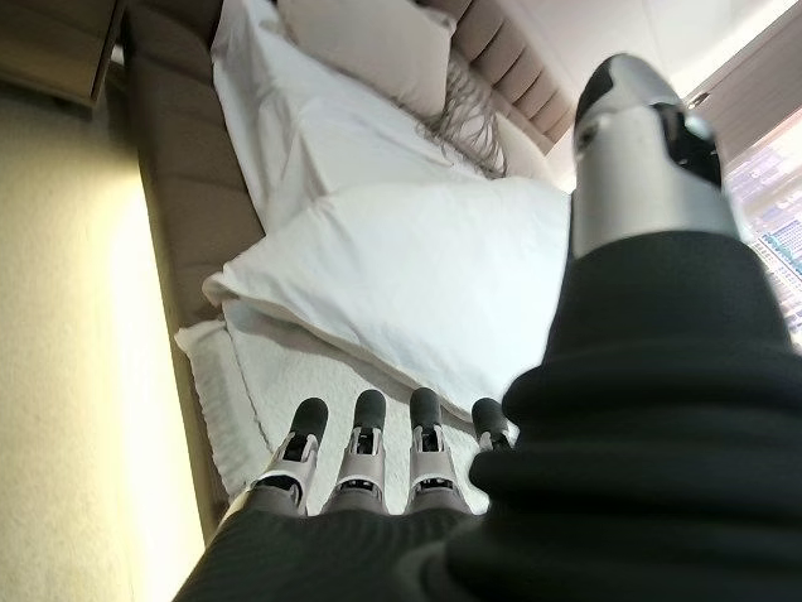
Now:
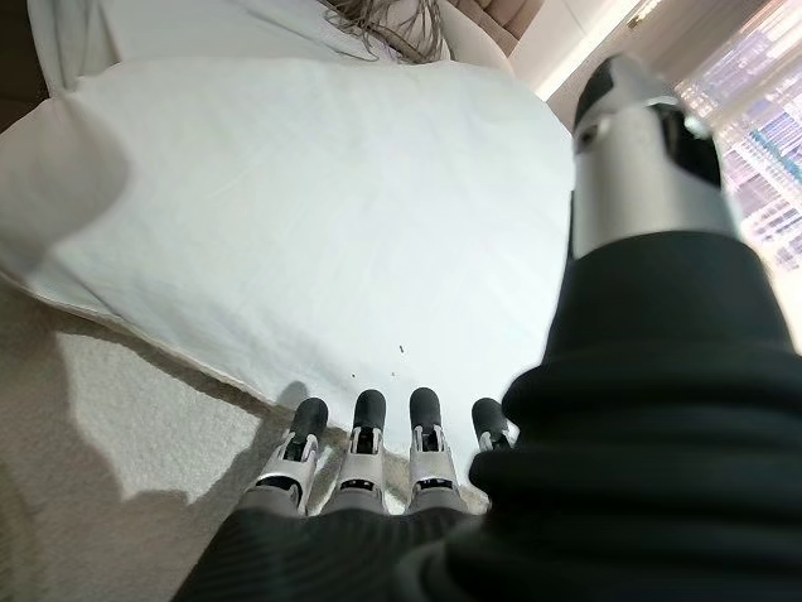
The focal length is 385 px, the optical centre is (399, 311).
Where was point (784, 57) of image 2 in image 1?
[794, 172]
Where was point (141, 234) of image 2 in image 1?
[371, 299]
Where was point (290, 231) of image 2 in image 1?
[450, 304]
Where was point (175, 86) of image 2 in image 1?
[373, 205]
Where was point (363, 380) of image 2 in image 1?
hidden
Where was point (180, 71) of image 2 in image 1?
[373, 194]
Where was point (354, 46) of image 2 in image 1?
[436, 153]
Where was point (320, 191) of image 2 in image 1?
[462, 278]
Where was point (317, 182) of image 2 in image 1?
[459, 272]
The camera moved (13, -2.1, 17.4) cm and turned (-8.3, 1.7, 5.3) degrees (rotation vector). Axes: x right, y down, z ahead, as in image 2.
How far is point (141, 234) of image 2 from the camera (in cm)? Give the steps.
In image 1: (371, 299)
Lens distortion: small
With the camera's turn undone = (371, 299) rotated by (8.3, -1.7, -5.3) degrees = (355, 246)
Parallax in x = 355 - 141 = 214 px
Pixels from centre = 355 - 399 = -44 px
Depth = (focal length * move right - pixels from centre * move ahead) / parallax = (385 * 13 - (-44) * 17.4) / 214 = (5005 - (-765.6)) / 214 = 5770.6 / 214 = 27.0 cm
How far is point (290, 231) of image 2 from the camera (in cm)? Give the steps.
In image 1: (450, 304)
Lens distortion: small
With the camera's turn undone = (450, 304) rotated by (8.3, -1.7, -5.3) degrees = (436, 244)
Parallax in x = 436 - 290 = 146 px
Pixels from centre = 436 - 399 = 37 px
Depth = (focal length * move right - pixels from centre * move ahead) / parallax = (385 * 13 - 37 * 17.4) / 146 = (5005 - 643.8) / 146 = 4361.2 / 146 = 29.9 cm
